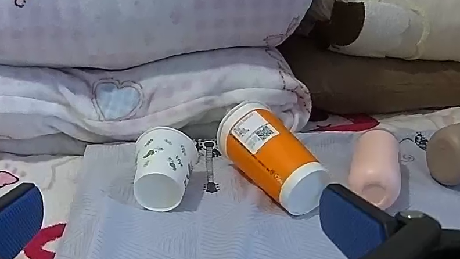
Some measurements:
(1) From the camera's angle, does the pink cup at (378, 168) head right if it's pushed away from the orange cup at (270, 156)?
Solution: yes
(2) For someone facing the camera, would it be right to tell them the small white floral paper cup at (163, 168) is on their right compared to the orange cup at (270, 156)?
Solution: yes
(3) If the wrist rolled 180 degrees so the camera is upside down, would the small white floral paper cup at (163, 168) show up to the left or right of the pink cup at (378, 168)?
Solution: right
